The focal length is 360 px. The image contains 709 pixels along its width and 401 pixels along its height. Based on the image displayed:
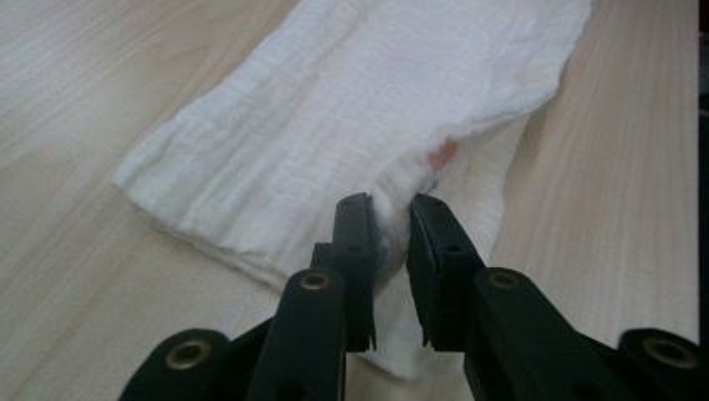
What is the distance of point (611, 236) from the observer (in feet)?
0.49

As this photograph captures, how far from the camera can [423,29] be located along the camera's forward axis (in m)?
0.19

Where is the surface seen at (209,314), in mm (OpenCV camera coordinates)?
(-49, 39, 123)

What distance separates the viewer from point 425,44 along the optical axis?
18.6 cm

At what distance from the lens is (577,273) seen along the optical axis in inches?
5.53

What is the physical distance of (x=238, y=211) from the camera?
133 millimetres

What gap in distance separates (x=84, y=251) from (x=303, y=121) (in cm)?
9.6

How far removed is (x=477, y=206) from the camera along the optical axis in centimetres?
15.0

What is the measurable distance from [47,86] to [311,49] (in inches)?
4.80

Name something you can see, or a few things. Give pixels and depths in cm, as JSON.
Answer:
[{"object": "cloth", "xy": [360, 126], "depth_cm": 15.7}]

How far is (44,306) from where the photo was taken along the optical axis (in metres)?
0.12

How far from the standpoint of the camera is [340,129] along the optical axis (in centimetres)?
15.6

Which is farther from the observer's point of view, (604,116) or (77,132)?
(604,116)

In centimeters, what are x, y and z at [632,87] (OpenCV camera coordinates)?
(14.9, -6.1, 19.2)

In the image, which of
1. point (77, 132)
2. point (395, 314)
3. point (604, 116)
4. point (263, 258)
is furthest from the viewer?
point (604, 116)

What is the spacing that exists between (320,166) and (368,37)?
0.08m

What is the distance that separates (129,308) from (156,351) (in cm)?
8.0

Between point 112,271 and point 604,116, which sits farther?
point 604,116
